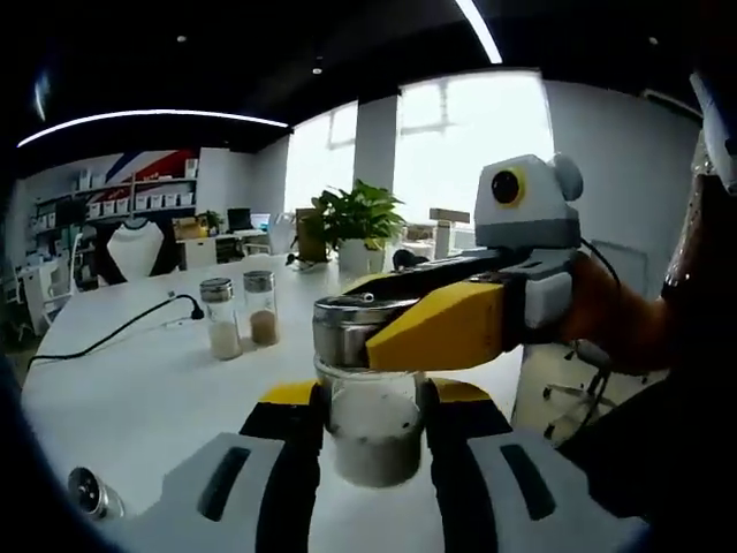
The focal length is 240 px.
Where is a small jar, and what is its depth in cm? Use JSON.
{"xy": [215, 290], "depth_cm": 30.0}
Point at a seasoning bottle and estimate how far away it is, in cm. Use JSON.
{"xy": [257, 281], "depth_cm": 35.9}
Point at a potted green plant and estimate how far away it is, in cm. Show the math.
Pixel: (354, 221)
Opposite edges: (338, 251), (371, 185)
Apparent size = √((371 − 338)² + (251 − 185)²) = 74 px
Real size ≈ 29.7 cm
Depth = focal length × real size ÷ apparent size = 240 × 29.7 ÷ 74 = 96.3 cm
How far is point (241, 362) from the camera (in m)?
0.323
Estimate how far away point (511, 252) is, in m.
0.148
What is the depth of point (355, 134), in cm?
291.9
